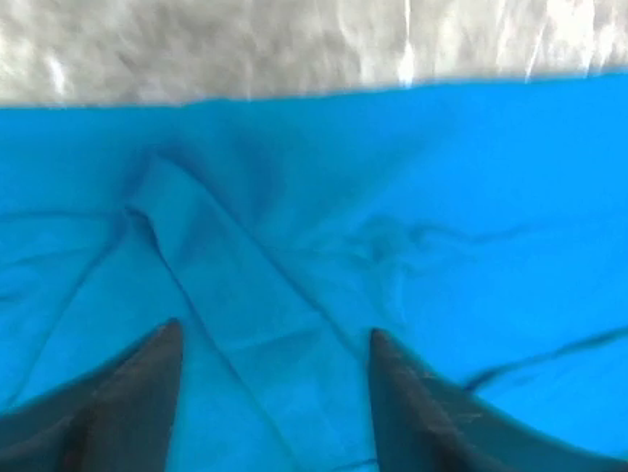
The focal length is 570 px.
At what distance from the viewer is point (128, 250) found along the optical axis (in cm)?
19.7

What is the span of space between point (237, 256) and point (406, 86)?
94 millimetres

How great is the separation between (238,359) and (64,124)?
0.362ft

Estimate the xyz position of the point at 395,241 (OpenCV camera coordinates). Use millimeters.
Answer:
(34, 3, 243)

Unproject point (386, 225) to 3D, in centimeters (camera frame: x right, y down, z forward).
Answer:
(3.0, -0.4, 23.9)

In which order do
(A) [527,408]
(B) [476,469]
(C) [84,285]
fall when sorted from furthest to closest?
1. (A) [527,408]
2. (C) [84,285]
3. (B) [476,469]

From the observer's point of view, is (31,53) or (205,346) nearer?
(31,53)

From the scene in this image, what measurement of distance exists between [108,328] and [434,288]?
14.5 cm

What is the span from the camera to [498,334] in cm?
29.2

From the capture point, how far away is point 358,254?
23.8 centimetres

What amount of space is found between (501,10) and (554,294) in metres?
0.146

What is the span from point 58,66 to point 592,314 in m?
0.292

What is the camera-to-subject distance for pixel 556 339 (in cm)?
31.3

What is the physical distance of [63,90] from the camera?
0.181 m

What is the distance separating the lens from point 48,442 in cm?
7.1

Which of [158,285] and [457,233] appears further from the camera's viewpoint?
[457,233]

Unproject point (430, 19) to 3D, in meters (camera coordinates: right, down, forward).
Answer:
(0.046, -0.085, 0.230)

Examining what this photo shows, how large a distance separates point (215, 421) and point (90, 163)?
0.382ft

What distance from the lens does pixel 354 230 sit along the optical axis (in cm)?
23.4

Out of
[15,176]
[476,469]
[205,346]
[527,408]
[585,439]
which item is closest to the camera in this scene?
[476,469]

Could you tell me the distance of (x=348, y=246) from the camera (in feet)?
0.770

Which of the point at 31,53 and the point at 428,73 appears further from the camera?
the point at 428,73

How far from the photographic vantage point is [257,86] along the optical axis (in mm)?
208
